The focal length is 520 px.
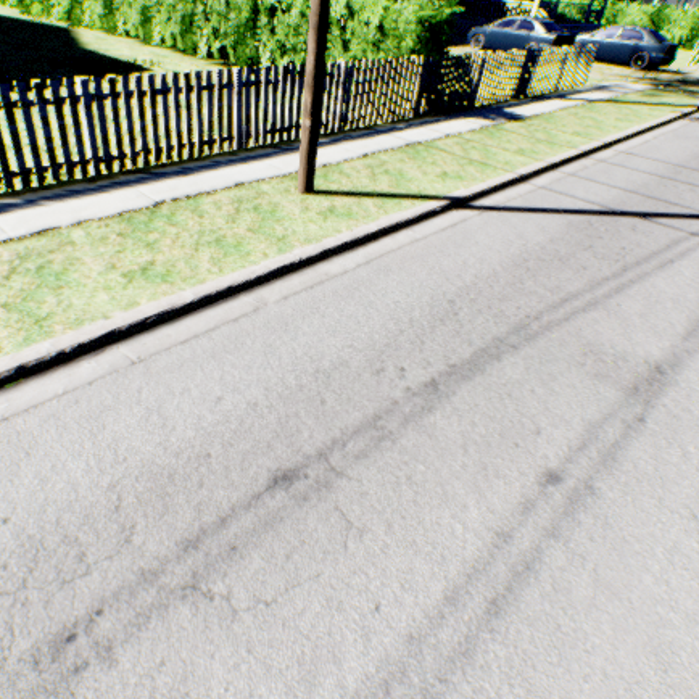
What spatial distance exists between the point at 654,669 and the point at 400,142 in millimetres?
8901

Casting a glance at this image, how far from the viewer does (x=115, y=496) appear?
2978 mm

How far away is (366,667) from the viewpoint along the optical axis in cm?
248

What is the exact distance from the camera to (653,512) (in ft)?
11.4

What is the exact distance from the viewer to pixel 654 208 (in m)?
8.43

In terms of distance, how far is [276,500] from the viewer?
10.3ft

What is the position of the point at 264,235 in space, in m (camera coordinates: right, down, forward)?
(-0.99, -1.31, 5.80)

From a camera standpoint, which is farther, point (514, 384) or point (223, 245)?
point (223, 245)

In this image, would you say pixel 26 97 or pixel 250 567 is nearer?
pixel 250 567

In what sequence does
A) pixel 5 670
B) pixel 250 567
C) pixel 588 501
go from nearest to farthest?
pixel 5 670 → pixel 250 567 → pixel 588 501

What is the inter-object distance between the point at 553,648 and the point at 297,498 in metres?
1.50

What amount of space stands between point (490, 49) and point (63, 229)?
82.0ft

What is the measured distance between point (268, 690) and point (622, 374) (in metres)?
3.79

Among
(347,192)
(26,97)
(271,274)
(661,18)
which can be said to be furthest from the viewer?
(661,18)

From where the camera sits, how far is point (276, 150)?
8.50 meters

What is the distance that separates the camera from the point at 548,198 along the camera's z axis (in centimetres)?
829

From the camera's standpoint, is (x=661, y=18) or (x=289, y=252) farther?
(x=661, y=18)

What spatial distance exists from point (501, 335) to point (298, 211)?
9.96 ft

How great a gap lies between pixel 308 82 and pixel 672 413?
5.16 m

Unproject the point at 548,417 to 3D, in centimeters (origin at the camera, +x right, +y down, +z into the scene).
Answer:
(148, 51, 408)

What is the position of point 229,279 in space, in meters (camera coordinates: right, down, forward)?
(-1.19, -0.69, 4.93)

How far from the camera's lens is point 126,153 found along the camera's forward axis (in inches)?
276

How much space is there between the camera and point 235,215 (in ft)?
20.2
